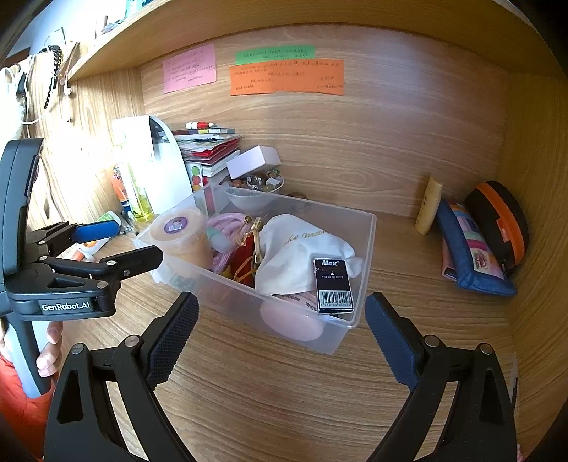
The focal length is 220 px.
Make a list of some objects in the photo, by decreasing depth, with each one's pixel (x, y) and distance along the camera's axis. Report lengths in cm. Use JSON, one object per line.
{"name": "yellow liquid bottle", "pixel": [140, 206], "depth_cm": 37.6}
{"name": "small white box", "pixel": [258, 157], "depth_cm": 33.5}
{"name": "pink sticky note", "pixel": [192, 68], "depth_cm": 32.2}
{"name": "yellow tube bottle", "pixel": [432, 198], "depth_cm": 28.8}
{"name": "orange sticky note", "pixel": [322, 75], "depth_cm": 28.2}
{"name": "green sticky note", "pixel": [296, 52], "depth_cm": 26.6}
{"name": "clear plastic bin", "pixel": [239, 302], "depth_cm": 18.9}
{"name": "white drawstring pouch", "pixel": [289, 244], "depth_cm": 18.5}

